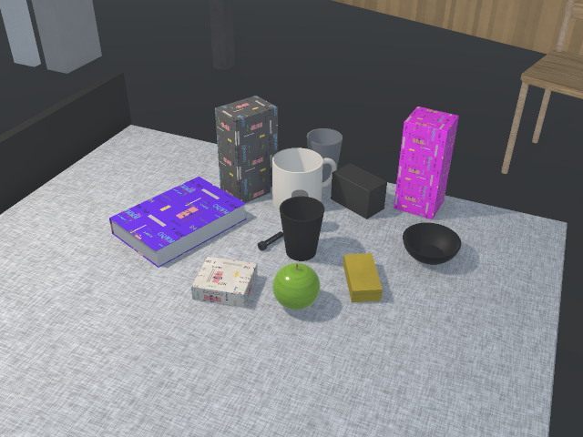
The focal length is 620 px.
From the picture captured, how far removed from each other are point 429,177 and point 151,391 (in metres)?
0.580

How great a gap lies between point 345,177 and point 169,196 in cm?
31.5

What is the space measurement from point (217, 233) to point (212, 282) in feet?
0.520

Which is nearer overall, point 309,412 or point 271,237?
point 309,412

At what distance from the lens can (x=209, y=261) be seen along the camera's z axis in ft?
3.186

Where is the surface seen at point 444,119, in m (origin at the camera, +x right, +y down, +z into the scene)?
(0.263, -0.170, 1.047)

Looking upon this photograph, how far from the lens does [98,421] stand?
30.07 inches

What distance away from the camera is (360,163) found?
2.784 m

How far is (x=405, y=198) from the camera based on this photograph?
1.118 metres

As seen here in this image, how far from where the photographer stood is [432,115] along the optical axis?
106.1 cm

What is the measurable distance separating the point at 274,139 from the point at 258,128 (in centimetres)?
4.9

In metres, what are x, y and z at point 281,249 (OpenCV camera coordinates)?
(-0.016, 0.053, 1.040)

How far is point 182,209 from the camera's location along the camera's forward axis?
3.526 ft

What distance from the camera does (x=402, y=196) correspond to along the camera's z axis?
3.673 ft

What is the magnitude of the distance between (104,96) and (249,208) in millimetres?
427

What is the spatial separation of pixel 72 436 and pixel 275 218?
50.3cm

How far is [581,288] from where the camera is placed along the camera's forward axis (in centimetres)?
209.6

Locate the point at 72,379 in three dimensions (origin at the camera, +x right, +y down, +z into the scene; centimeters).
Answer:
(-28.2, 20.8, 81.7)

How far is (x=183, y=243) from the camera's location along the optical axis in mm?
1022
